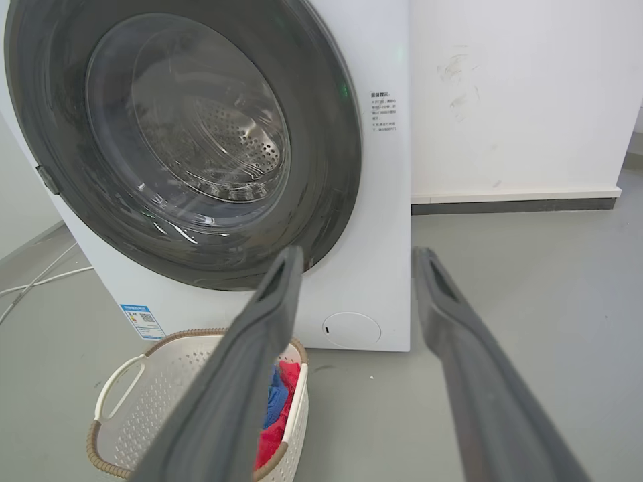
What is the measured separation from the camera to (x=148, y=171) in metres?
0.572

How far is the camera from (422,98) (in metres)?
0.924

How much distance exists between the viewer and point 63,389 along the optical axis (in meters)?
0.764

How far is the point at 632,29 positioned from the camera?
736 mm

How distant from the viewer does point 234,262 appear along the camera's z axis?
1.803 ft

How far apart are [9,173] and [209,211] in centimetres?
106.5

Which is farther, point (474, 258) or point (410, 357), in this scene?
point (474, 258)

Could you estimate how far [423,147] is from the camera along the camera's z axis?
3.305 ft

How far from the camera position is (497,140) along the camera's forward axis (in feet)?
3.103

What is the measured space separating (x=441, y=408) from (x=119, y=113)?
728mm

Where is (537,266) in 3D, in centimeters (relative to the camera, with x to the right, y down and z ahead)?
(58.0, 6.8, 83.5)

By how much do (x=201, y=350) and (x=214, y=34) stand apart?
52.4 centimetres

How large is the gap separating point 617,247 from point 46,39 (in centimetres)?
127.5

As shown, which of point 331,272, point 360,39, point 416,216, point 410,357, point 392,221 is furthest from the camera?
point 416,216

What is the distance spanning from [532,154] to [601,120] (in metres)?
0.204

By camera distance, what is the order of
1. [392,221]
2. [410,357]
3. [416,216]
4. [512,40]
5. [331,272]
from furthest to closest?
[416,216], [512,40], [410,357], [331,272], [392,221]

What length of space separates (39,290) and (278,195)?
1079mm

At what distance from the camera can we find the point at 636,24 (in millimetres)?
729

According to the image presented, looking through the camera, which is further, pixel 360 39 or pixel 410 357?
pixel 410 357

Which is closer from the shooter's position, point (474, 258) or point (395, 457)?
point (395, 457)

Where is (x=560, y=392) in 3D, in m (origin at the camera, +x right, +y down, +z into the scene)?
(0.437, 0.280, 0.560)

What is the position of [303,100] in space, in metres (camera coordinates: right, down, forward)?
(-0.021, -0.163, 0.383)

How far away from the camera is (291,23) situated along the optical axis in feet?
1.079
